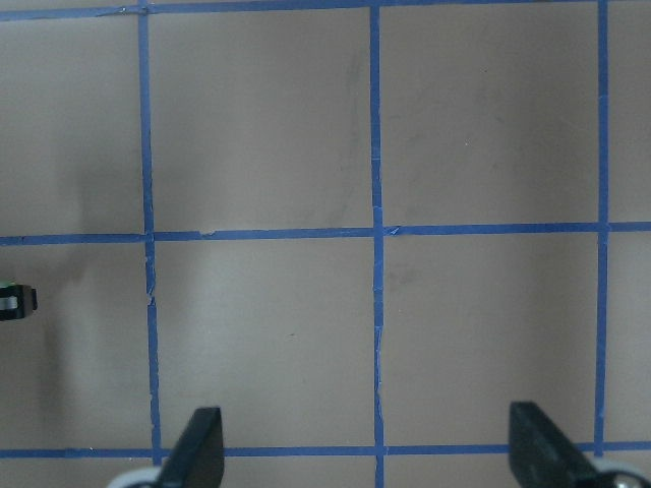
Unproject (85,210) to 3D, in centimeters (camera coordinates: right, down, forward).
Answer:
(-25.8, -3.7, 50.5)

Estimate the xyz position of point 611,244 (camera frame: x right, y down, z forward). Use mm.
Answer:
(301, -1, 498)

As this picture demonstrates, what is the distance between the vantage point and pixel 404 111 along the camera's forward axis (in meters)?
0.494

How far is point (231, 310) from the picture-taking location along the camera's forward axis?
1.667ft

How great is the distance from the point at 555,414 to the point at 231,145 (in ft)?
1.482

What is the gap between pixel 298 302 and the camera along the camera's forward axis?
50.7cm

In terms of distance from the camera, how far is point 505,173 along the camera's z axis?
1.628 feet

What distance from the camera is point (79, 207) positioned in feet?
1.655

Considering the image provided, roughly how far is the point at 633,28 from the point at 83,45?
1.879ft

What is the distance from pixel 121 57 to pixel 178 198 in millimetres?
159

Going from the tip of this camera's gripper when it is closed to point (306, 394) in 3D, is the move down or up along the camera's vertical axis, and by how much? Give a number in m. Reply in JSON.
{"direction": "down", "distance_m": 0.104}

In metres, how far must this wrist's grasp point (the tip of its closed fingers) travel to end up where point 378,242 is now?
0.350

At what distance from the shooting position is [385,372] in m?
0.510

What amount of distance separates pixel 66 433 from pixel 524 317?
51.4cm

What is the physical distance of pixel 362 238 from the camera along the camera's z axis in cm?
50.2

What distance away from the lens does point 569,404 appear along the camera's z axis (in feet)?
1.667

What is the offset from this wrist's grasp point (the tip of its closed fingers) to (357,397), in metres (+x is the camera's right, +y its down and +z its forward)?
(0.021, 0.106, 0.351)

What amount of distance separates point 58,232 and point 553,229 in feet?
1.731

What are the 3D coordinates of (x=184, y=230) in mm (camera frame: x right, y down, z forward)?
(-152, -16, 504)

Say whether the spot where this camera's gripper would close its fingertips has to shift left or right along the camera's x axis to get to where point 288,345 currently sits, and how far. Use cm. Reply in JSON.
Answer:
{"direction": "left", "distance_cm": 5.4}

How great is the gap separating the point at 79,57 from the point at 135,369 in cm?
33.8

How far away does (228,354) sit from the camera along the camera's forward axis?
1.676 feet
